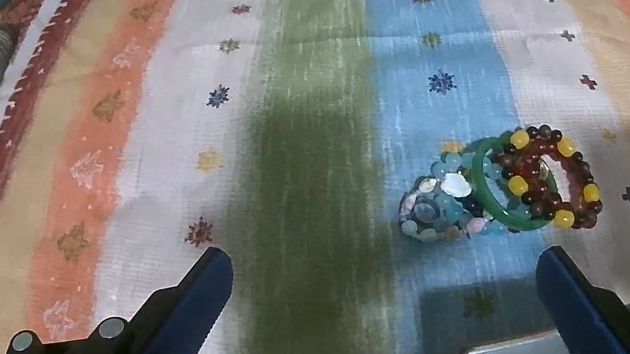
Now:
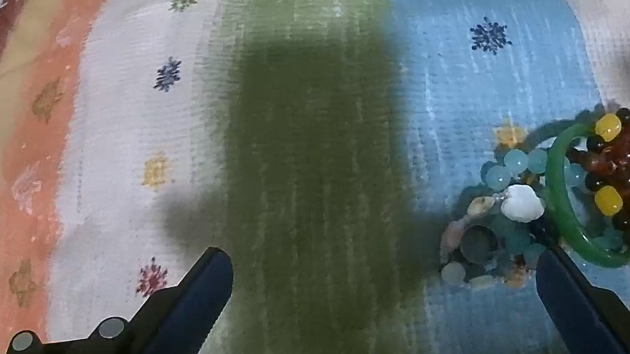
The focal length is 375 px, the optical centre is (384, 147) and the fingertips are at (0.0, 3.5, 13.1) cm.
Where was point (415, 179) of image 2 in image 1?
[387, 169]
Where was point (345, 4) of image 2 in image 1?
[345, 58]
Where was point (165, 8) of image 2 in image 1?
[214, 49]
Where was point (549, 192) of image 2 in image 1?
[474, 179]
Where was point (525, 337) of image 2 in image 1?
[461, 278]
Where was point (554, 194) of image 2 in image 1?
[477, 180]
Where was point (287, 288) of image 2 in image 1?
[300, 229]
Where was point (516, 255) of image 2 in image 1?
[454, 221]
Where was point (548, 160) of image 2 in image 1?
[473, 158]
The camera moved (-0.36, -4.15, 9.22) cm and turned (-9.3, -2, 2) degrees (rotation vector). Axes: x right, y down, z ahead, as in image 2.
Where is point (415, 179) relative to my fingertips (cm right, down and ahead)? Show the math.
Match in image 1: (387, 169)
Lens distortion: small
Without the rotation = (387, 169) rotated by (9.3, 2, -2) degrees = (400, 108)
Shift in y = 108 - 179 = -71 px
Pixels from centre = 108 - 147 = -39 px
Depth = (focal length * move down - pixels from centre * move ahead) / shift = (375 * (-4.15) - (-39) * 9.22) / (-71) = (-1556.25 - (-359.58)) / (-71) = -1196.67 / (-71) = 16.9 cm
Right of the camera = (x - centre x) * depth / focal length = (415 - 384) * 16.9 / 375 = 1.4 cm
Down from the camera = (y - centre y) * depth / focal length = (179 - 147) * 16.9 / 375 = 1.4 cm
From the fingertips = (right, down, depth) - fingertips = (1.4, 1.4, 16.9) - (0.0, 3.5, 13.1) = (1.4, -2.1, 3.8) cm
If I closed now, would that point be between the fingertips? no
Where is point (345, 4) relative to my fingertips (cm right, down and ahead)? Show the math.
Match in image 1: (345, 58)
Lens distortion: too large to triangulate
Depth by eye ≈ 20.8 cm
Right of the camera ≈ -2.3 cm
Down from the camera ≈ -8.4 cm
From the fingertips = (right, down, depth) - fingertips = (-2.3, -8.4, 20.8) - (0.0, 3.5, 13.1) = (-2.3, -11.9, 7.7) cm
If I closed now, would that point be between the fingertips? no
